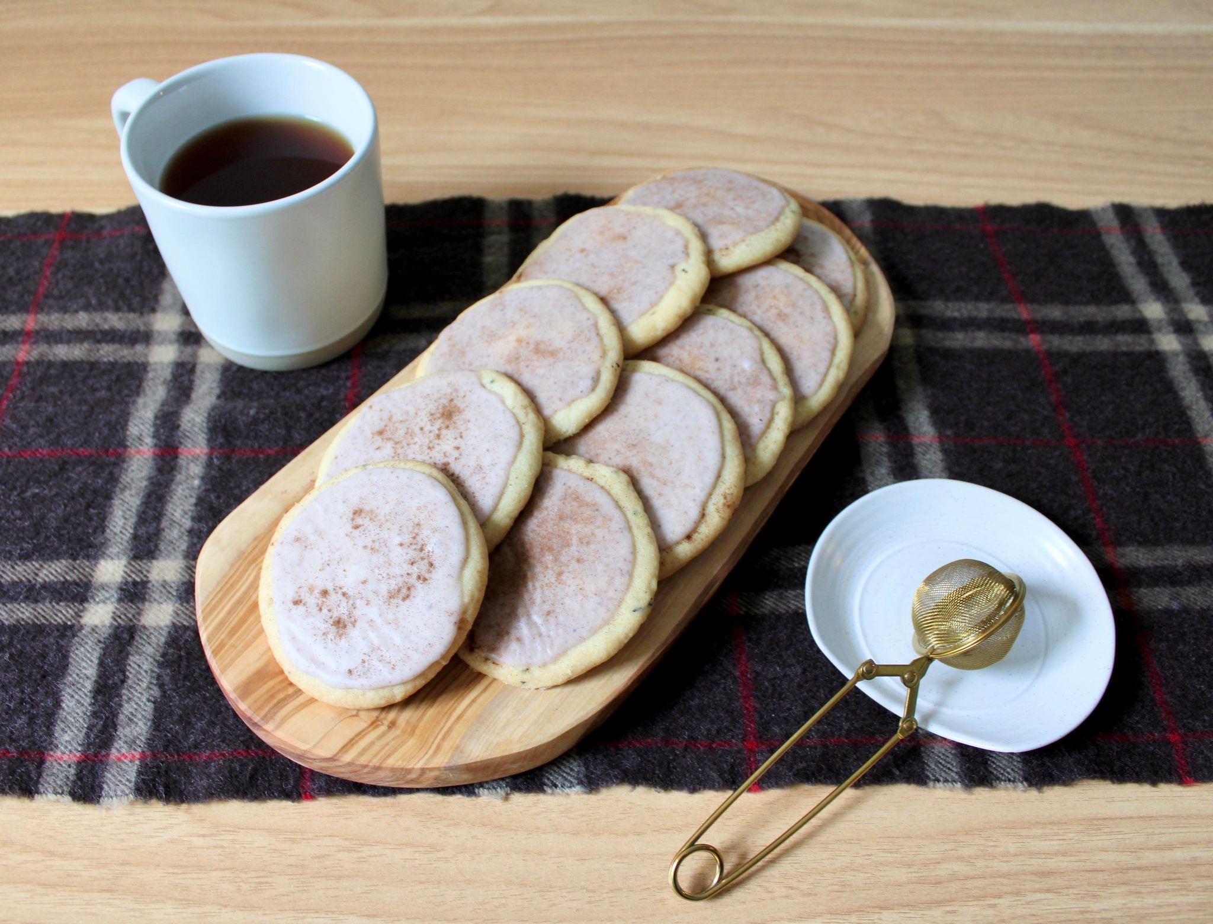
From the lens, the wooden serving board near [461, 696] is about 497 mm away.
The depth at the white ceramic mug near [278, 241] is 540 mm.
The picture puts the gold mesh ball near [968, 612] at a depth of 512 mm.
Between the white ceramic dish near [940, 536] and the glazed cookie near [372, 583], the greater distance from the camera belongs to the white ceramic dish.
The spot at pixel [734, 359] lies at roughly 557 mm from the camera.
